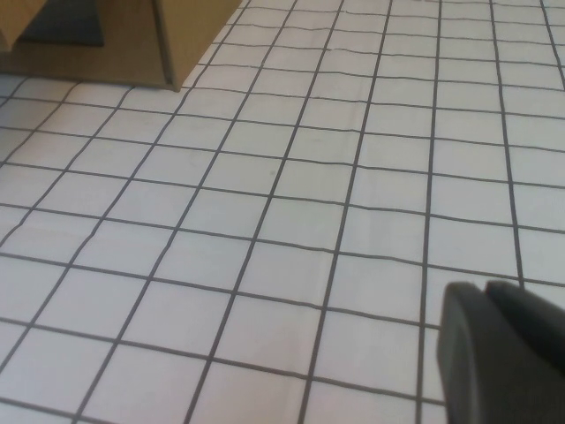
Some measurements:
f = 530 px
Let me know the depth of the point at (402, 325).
around 0.256m
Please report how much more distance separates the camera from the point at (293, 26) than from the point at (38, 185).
around 0.138m
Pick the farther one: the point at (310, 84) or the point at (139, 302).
the point at (310, 84)
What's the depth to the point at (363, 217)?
around 0.309m
